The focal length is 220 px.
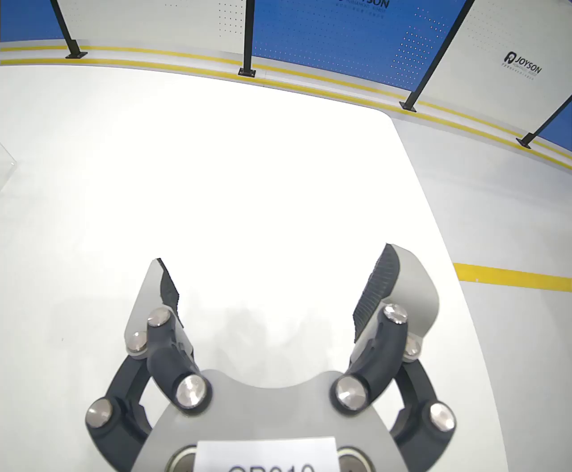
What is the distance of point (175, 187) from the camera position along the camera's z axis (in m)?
0.251

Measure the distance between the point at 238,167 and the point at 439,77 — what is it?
8.178 feet

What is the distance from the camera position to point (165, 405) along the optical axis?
14.3 cm

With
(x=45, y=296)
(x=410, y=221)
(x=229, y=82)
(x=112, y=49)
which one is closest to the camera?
(x=45, y=296)

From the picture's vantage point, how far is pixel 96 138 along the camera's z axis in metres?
0.278

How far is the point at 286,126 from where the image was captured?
351 millimetres

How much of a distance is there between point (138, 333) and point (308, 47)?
7.100ft

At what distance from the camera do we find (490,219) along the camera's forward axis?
1.369 m

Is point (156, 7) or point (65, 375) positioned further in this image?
point (156, 7)

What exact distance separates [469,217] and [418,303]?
175.5 centimetres

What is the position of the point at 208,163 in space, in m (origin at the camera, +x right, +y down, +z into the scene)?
(-0.093, -0.090, 0.279)

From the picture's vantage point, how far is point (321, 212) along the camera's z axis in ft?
0.850

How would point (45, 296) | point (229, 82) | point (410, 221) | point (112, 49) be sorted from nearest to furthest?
point (45, 296) < point (410, 221) < point (229, 82) < point (112, 49)

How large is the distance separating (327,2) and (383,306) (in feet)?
6.912

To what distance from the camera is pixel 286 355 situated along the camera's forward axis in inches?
6.71

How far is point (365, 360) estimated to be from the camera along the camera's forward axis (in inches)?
2.58

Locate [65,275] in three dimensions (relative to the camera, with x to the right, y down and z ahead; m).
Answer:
(-0.190, 0.038, 0.181)

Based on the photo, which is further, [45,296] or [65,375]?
[45,296]

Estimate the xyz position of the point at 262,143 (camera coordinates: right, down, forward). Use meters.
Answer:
(-0.026, -0.131, 0.317)

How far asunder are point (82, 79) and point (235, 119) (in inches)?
11.86

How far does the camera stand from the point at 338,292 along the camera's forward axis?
20.6 centimetres

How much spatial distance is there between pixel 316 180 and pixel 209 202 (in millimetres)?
141

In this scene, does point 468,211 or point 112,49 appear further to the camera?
point 112,49
